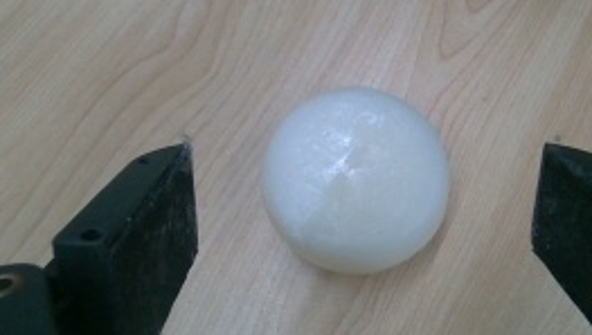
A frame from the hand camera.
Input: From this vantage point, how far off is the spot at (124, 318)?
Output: 7.2 centimeters
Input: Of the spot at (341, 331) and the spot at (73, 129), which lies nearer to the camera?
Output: the spot at (341, 331)
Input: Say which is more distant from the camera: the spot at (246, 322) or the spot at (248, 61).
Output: the spot at (248, 61)
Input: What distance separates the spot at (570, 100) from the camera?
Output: 19.8 centimeters
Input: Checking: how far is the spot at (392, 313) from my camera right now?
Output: 18.0 centimeters
